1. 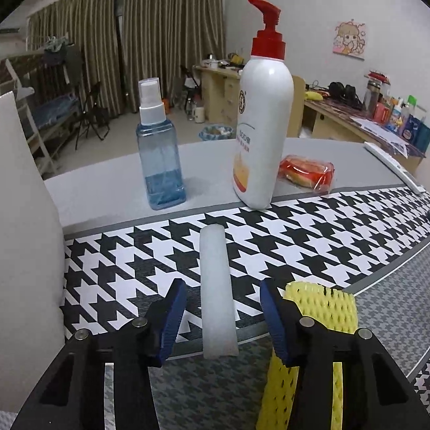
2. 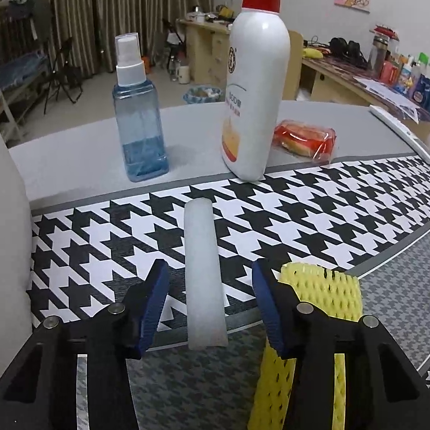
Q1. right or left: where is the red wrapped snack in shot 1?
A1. right

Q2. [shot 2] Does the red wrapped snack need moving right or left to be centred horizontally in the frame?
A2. left

